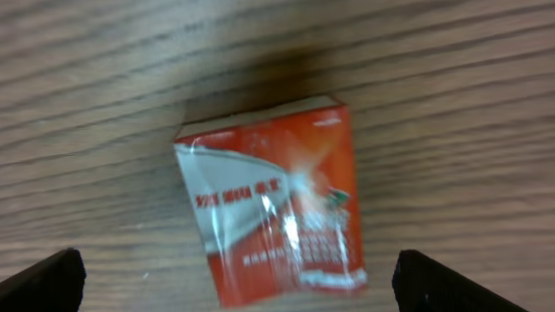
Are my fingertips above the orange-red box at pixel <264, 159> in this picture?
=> No.
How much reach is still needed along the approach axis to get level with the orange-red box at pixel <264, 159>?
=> That'd be 4.3 cm.
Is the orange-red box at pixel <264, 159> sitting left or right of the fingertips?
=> Right for the orange-red box at pixel <264, 159>.
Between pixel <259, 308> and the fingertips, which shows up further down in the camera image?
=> Pixel <259, 308> is further down in the camera image.
